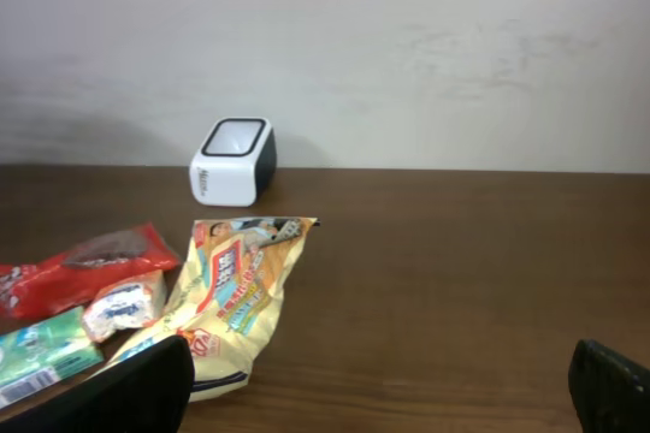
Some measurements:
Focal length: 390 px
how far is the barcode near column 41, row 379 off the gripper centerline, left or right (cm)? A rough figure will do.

left 24

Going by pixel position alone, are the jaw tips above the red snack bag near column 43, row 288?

no

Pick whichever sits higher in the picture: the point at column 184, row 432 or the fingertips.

the fingertips

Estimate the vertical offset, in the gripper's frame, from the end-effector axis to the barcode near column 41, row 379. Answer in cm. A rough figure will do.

down 15

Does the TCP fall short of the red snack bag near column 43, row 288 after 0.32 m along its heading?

no

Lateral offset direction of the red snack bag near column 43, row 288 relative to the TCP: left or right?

left

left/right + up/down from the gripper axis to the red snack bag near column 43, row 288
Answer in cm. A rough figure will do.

left 29; down 12

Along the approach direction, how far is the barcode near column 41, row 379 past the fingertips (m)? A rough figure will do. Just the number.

0.13

